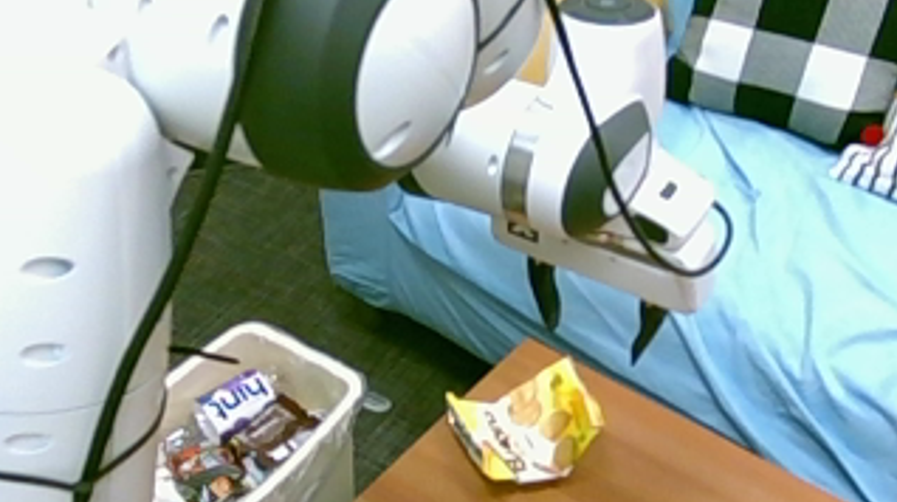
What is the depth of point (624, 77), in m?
0.753
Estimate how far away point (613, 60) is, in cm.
74.5
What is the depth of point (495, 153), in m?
0.748
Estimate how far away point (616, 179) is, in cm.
75.0
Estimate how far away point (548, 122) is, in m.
0.735
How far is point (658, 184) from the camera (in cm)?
85.4
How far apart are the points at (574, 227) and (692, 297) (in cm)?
17.8
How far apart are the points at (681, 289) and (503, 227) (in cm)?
17.1
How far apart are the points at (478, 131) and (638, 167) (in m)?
0.119
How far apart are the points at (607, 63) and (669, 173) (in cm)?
14.6
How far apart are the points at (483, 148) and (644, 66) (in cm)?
12.9
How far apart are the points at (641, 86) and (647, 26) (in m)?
0.040
